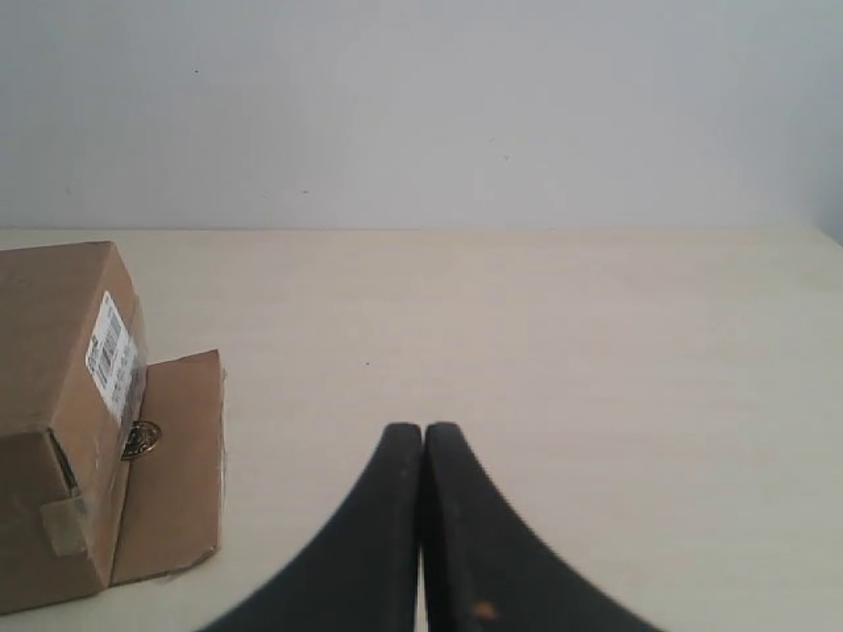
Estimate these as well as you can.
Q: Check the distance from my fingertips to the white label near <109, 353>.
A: approx. 288 mm
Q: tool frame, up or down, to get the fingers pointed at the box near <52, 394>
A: down
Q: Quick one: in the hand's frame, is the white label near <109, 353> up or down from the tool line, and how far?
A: down by 84 mm
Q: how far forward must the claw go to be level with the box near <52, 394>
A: approx. 148 mm
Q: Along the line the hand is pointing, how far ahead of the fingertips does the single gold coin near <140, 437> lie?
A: approx. 241 mm
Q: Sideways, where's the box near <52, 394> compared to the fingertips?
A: left by 155 mm
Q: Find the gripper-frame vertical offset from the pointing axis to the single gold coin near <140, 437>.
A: down by 150 mm
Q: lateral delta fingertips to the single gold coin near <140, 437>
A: left by 166 mm
